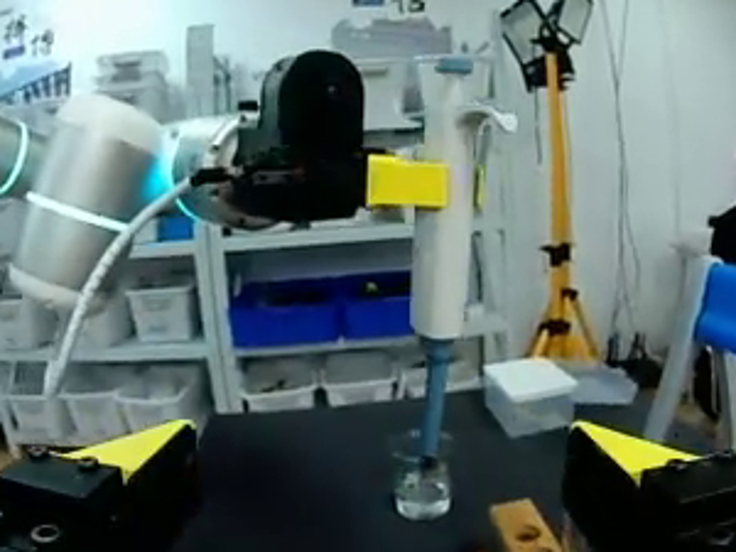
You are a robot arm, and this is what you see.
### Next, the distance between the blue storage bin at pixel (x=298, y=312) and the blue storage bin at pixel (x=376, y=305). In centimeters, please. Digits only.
29.5

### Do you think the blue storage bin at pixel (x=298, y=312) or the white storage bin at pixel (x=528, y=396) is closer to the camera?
white storage bin

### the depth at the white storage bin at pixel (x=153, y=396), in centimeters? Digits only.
194.4

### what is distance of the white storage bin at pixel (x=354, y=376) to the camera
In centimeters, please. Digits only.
216.2

